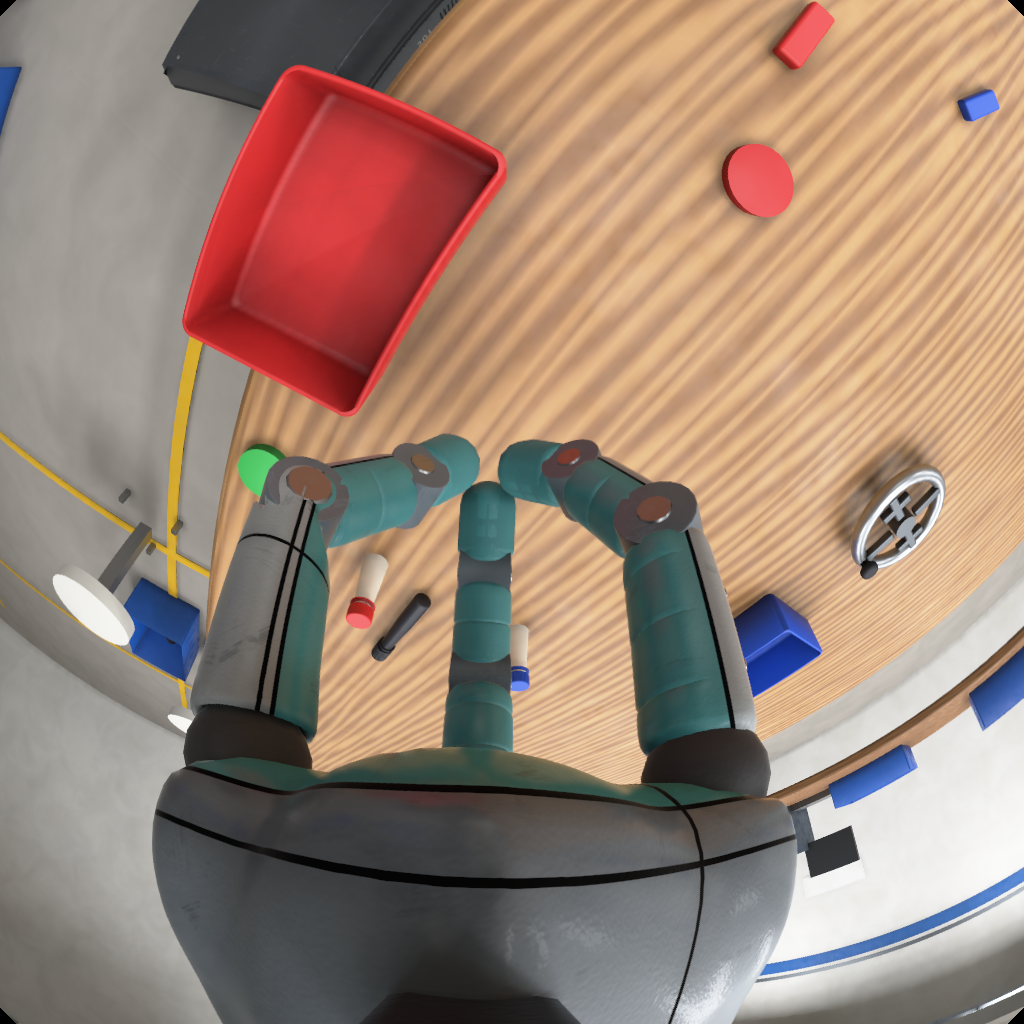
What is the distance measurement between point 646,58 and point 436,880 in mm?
285

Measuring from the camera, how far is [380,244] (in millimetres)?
183

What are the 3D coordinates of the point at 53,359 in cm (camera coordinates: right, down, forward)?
(-164.9, -54.9, 83.2)

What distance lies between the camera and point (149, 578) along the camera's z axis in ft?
5.024

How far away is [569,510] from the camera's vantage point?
0.106 metres

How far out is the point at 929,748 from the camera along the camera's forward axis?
2005mm

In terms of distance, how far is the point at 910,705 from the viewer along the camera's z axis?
2.376 metres

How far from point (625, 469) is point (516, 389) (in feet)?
0.551

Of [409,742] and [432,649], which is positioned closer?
[432,649]

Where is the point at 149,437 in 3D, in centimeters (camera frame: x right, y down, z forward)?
(-122.5, -25.2, 107.5)

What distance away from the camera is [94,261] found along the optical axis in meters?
0.678

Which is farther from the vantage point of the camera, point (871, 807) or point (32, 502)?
point (871, 807)

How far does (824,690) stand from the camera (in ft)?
1.850

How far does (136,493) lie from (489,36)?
182.3 centimetres

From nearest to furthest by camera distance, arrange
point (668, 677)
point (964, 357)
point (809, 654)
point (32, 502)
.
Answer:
1. point (668, 677)
2. point (964, 357)
3. point (809, 654)
4. point (32, 502)

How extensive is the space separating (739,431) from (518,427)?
0.154 metres

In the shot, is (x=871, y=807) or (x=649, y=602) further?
(x=871, y=807)

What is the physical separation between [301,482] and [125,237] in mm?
1409

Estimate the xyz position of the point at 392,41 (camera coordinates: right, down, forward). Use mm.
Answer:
(-202, -794, 387)

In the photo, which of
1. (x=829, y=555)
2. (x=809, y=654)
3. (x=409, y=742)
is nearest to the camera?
(x=829, y=555)

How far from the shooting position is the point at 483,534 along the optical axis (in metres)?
0.130

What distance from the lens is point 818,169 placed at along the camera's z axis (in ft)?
0.487

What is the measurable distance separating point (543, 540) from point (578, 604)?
87 mm
